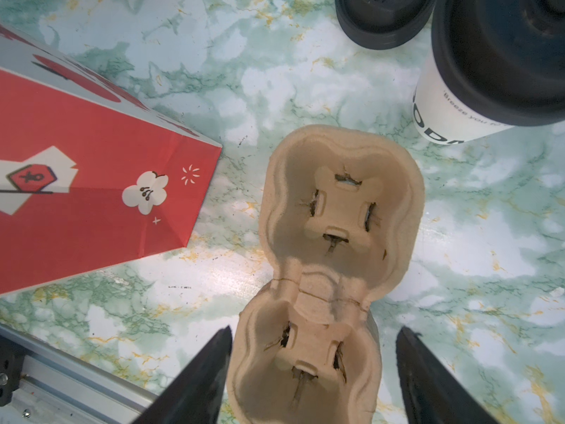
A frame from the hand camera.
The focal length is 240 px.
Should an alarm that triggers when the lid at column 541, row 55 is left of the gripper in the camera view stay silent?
yes
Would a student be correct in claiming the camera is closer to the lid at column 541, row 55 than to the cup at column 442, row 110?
yes
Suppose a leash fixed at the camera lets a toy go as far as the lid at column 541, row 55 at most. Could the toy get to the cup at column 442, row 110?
no
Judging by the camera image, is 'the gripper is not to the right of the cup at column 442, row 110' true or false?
true
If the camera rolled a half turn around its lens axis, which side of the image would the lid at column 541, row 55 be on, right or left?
left
